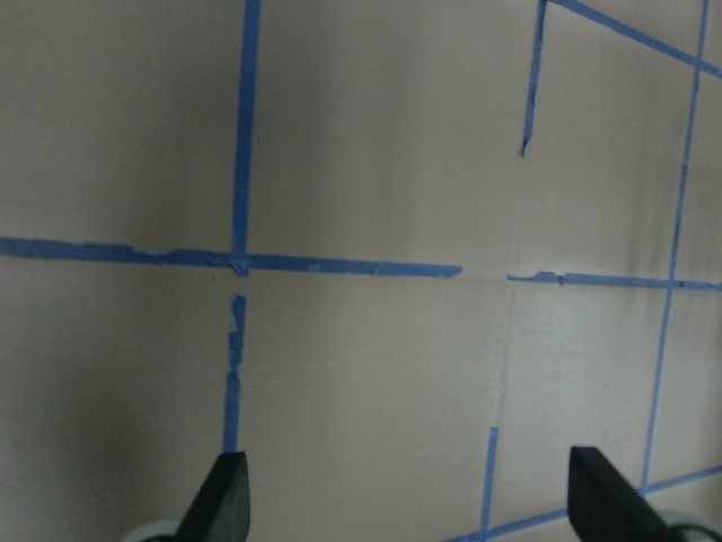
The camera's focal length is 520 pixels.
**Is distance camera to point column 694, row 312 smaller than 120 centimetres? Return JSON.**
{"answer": true}

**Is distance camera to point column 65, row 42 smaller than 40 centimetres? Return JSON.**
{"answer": true}

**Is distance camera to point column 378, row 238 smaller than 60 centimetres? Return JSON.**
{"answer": true}

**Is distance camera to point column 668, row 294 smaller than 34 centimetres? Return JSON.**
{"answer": false}

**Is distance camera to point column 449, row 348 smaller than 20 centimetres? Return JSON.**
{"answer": false}

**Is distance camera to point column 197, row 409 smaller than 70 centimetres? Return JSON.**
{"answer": true}

